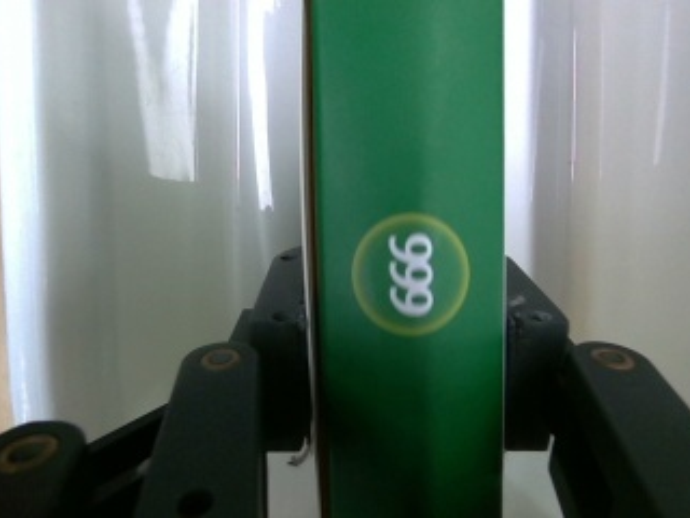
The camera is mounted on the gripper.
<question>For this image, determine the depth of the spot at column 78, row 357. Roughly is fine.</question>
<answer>That's 210 mm.</answer>
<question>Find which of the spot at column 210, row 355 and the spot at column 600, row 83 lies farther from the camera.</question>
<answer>That's the spot at column 600, row 83.</answer>
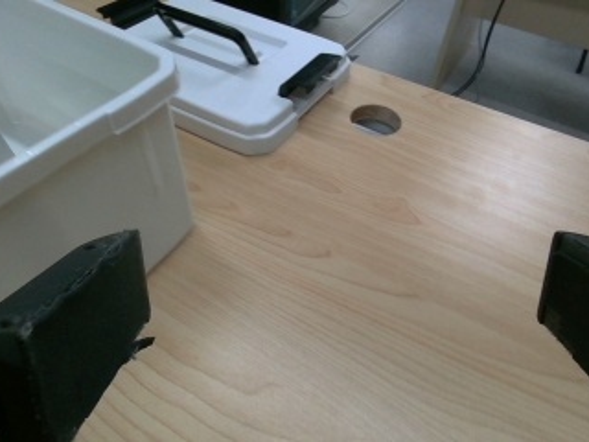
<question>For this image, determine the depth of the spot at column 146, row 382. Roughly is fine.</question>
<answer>That's 225 mm.</answer>
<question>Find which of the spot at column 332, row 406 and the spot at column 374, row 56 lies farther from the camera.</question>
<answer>That's the spot at column 374, row 56.</answer>
